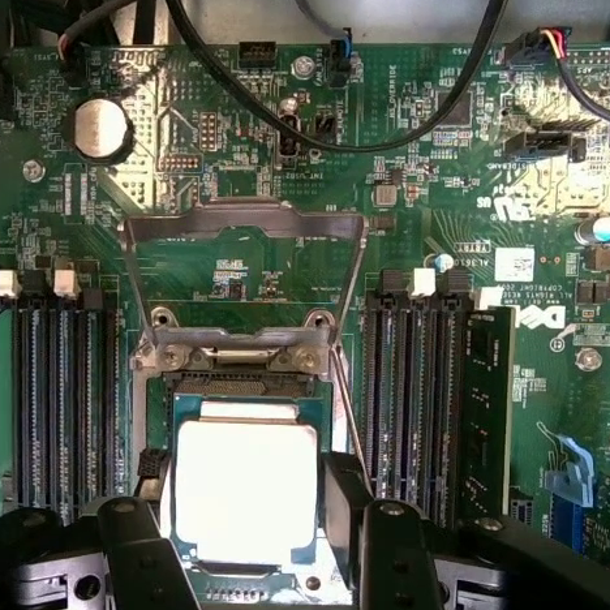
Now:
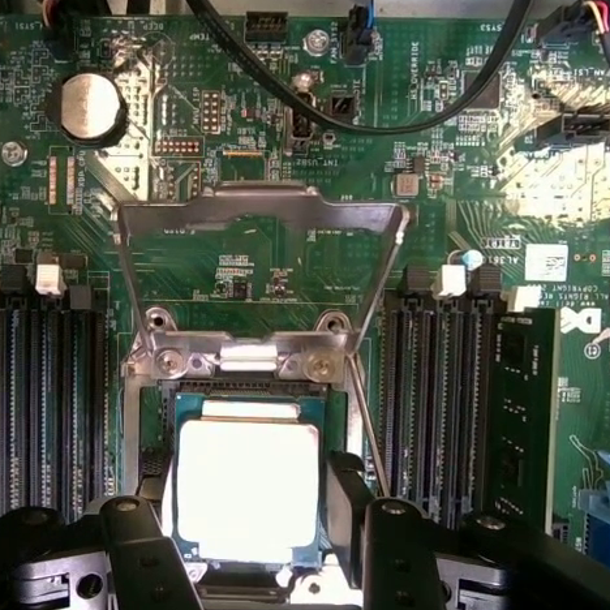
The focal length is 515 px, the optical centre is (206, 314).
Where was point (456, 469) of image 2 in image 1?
[431, 452]
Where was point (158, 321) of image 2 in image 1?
[162, 319]
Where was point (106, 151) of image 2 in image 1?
[115, 168]
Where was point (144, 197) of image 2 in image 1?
[149, 208]
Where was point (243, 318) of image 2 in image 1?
[238, 316]
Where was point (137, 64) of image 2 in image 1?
[142, 90]
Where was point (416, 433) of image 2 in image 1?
[395, 419]
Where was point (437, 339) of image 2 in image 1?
[412, 335]
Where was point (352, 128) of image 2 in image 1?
[332, 147]
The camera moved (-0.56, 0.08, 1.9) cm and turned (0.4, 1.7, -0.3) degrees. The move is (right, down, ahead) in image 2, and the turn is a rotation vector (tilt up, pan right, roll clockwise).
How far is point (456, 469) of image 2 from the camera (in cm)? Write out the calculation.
Same point in image 1: (431, 452)
Lens distortion: small
Corrected for the turn = (431, 452) rotated by (-0.4, -1.7, 0.3) degrees = (413, 455)
Shift in x = 413 - 456 = -43 px
Pixels from centre = 413 - 206 = 207 px
Depth = (focal length * move right - pixels from centre * move ahead) / shift = (515 * (-0.56) - 207 * 1.9) / (-43) = (-288.4 - 393.3) / (-43) = -681.7 / (-43) = 15.9 cm
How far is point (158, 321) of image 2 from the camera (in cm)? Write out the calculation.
Same point in image 1: (162, 319)
Lens distortion: small
Corrected for the turn = (162, 319) rotated by (-0.4, -1.7, 0.3) degrees = (147, 322)
Shift in x = 147 - 158 = -11 px
Pixels from centre = 147 - 206 = -59 px
Depth = (focal length * move right - pixels from centre * move ahead) / shift = (515 * (-0.56) - (-59) * 1.9) / (-11) = (-288.4 - (-112.1)) / (-11) = -176.3 / (-11) = 16.0 cm
